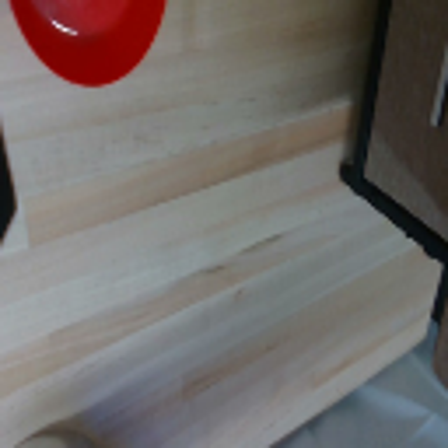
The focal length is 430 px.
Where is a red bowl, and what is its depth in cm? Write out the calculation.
Location: (89, 33)
Edges: (29, 43), (148, 43)
Span in the image = 148 - 29 = 119 px
Real span ~ 8.3 cm
Distance from the camera = focal length * real span / span in the image = 430 * 8.3 / 119 = 30.0 cm
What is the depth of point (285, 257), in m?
0.546
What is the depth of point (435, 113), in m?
0.443
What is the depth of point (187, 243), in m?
0.455
